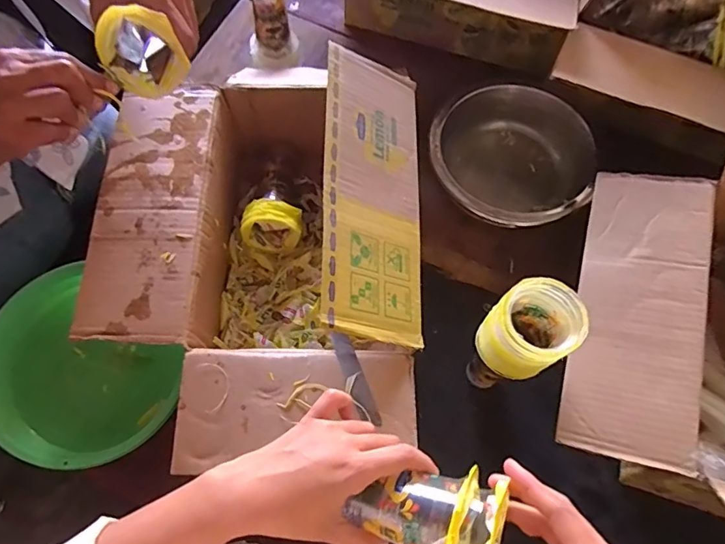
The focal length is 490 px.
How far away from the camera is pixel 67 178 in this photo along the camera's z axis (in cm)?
55.9

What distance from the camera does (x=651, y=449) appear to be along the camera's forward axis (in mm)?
461

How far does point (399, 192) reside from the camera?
1.779 feet

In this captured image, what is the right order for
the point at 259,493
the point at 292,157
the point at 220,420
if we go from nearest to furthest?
the point at 259,493 < the point at 220,420 < the point at 292,157

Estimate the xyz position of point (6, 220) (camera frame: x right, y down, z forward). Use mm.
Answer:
(-406, -56, 537)

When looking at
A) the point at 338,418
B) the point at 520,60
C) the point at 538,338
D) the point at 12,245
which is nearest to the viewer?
the point at 338,418

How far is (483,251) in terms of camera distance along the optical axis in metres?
0.696

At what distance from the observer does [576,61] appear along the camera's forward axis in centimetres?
64.5

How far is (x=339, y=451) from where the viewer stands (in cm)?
30.3

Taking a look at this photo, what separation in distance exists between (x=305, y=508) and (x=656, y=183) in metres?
0.546

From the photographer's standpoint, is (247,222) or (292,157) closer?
(247,222)

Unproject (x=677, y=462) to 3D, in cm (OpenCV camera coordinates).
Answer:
(28.9, 17.8, 45.2)

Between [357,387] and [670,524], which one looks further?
[670,524]

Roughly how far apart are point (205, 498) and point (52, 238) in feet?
1.632

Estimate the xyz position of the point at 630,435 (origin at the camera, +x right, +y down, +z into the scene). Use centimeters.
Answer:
(25.5, 15.9, 47.0)

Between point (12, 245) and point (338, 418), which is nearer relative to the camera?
point (338, 418)

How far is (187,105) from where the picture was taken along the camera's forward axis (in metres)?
0.603

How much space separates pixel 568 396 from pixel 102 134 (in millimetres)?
673

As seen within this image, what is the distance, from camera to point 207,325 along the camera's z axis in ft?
1.752

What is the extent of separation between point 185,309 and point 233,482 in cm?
24.9

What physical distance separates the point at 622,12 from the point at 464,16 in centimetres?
21.9

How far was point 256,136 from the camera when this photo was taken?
66.6 cm

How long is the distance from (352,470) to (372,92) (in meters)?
0.428
